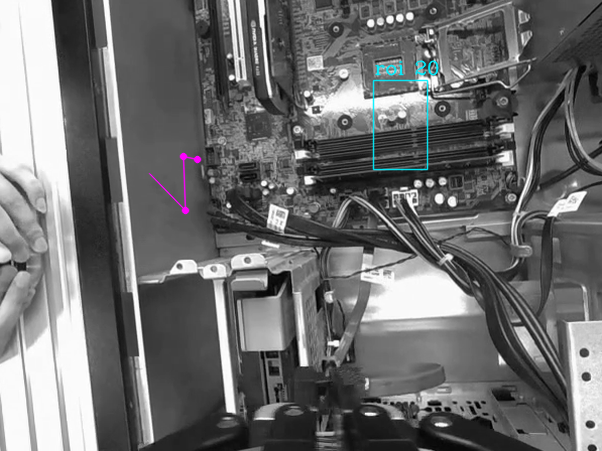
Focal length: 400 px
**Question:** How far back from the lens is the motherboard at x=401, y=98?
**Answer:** Roughly 31.3 cm from the viewpoint.

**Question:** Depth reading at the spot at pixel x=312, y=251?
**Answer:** Depth: 27.8 cm.

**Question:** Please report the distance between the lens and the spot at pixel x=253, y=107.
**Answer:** It's roughly 33.6 cm from the lens.

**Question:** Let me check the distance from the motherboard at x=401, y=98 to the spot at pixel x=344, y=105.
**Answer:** Around 4.5 cm, point to point.

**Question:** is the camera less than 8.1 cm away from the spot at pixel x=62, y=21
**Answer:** No

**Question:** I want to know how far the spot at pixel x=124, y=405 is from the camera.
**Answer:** It's 18.9 cm away.

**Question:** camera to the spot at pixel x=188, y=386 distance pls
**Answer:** Estimated at 27.1 cm.

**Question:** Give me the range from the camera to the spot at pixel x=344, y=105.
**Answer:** About 32.2 cm from the camera.

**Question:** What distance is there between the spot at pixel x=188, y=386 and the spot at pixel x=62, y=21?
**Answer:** I'd say 22.7 cm.

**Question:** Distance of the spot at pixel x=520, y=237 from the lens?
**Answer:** I'd say 28.0 cm.

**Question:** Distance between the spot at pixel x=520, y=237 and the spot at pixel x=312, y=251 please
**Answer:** About 14.7 cm apart.

